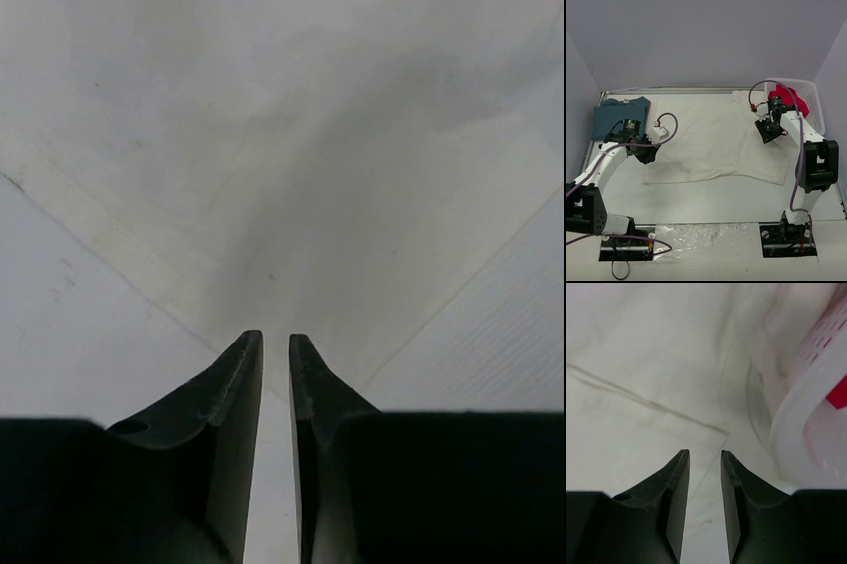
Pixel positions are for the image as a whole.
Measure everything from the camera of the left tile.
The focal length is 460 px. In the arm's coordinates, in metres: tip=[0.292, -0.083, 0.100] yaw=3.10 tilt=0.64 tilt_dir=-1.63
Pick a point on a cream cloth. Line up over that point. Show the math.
Cream cloth: at (309, 176)
Where the gripper would land: (280, 283)
Offset right in the picture ≈ 0.014 m
Offset up in the picture ≈ 0.053 m
Picture right, in the arm's axes = (cos(yaw), sin(yaw)) = (cos(3.10), sin(3.10)) = (-0.999, 0.042)
Picture up, in the arm's axes = (-sin(yaw), cos(yaw)) = (-0.042, -0.999)
Move = offset right · picture right + offset up · picture up = 0.014 · (-0.999, 0.042) + 0.053 · (-0.042, -0.999) = (-0.016, -0.052) m
New position = tip + move = (0.292, -0.083) + (-0.016, -0.052) = (0.276, -0.135) m
Length of the move = √((-0.016)² + (-0.052)²) = 0.054 m
Lined up already (within 0.02 m)? 0.054 ≥ 0.02, so no
